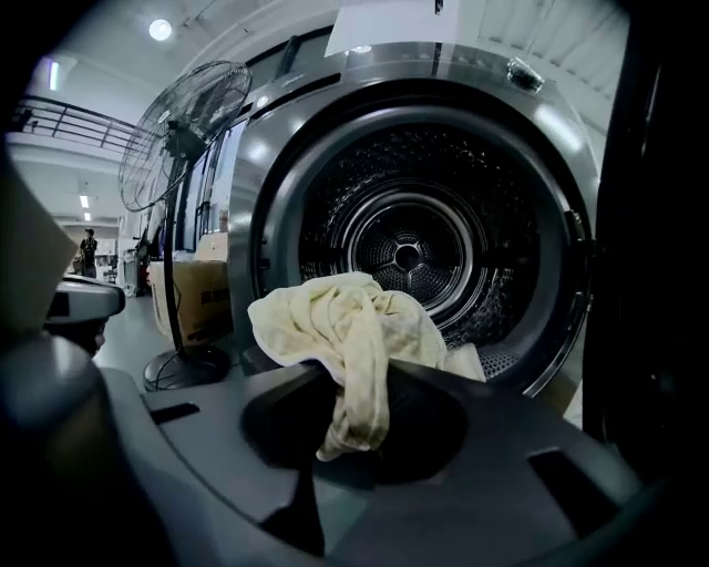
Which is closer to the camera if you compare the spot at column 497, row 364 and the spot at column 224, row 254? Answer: The spot at column 497, row 364
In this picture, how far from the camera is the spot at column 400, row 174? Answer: About 53.1 cm
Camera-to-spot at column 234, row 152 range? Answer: About 160.3 cm
